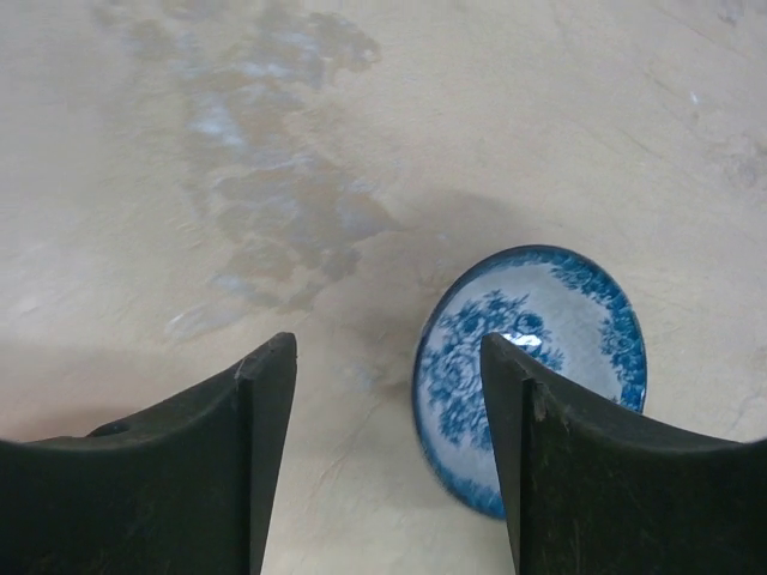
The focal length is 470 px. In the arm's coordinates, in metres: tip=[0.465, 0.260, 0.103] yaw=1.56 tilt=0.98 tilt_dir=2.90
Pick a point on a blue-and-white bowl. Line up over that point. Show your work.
Blue-and-white bowl: at (544, 296)
Spot straight below the gripper: (335, 334)
Offset right in the picture: about 0.096 m
Offset up in the picture: about 0.017 m
Picture right, in the arm's axes = (cos(yaw), sin(yaw)) = (cos(1.56), sin(1.56)) = (0.011, 1.000)
Picture up, in the arm's axes = (-sin(yaw), cos(yaw)) = (-1.000, 0.011)
Move = offset right * picture right + offset up * picture up = 0.096 * (0.011, 1.000) + 0.017 * (-1.000, 0.011) = (-0.016, 0.096) m
Goal = tip + move = (0.465, 0.260) + (-0.016, 0.096) = (0.449, 0.356) m
Length of the move = sqrt((-0.016)^2 + 0.096^2) = 0.097 m
Lined up before moving (within 0.02 m)? 0.097 >= 0.02, so no
